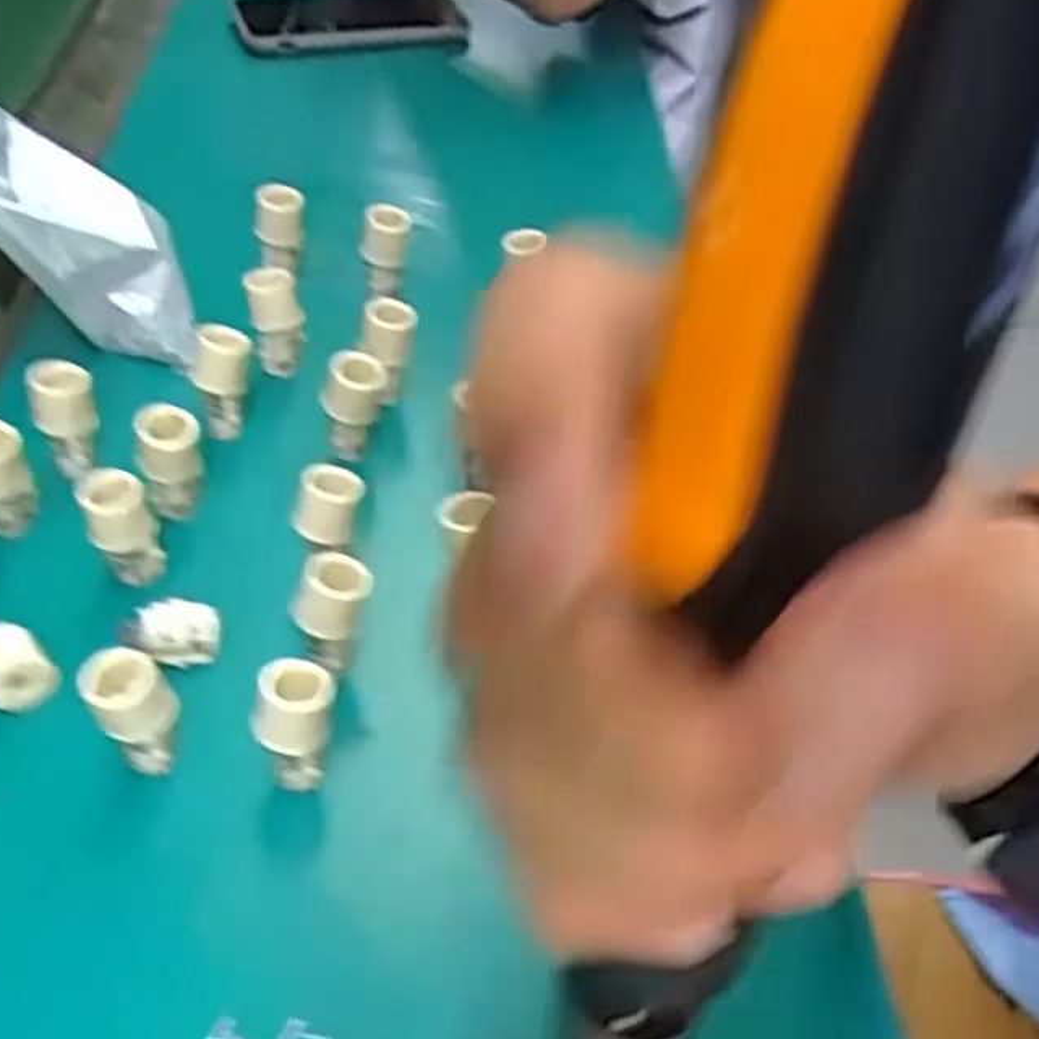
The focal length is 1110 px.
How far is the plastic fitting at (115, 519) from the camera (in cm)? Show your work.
Endpoints: (99, 467), (144, 586)
Real size ≈ 4.2 cm
Apparent size = sqrt((144 - 99)^2 + (586 - 467)^2) = 127 px
Distance = focal length * real size / apparent size = 1110 * 4.2 / 127 = 36.7 cm
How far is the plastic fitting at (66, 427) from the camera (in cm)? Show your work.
Endpoints: (52, 358), (76, 482)
Real size ≈ 4.6 cm
Apparent size = sqrt((76 - 52)^2 + (482 - 358)^2) = 126 px
Distance = focal length * real size / apparent size = 1110 * 4.6 / 126 = 40.5 cm
